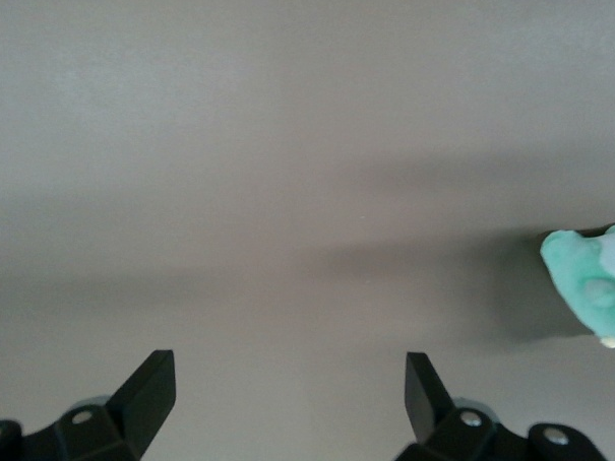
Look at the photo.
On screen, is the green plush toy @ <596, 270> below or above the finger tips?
above
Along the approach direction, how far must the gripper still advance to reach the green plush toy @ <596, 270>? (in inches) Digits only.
6.5
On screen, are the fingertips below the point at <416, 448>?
no
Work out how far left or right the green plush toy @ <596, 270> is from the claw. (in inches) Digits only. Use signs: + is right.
9.7
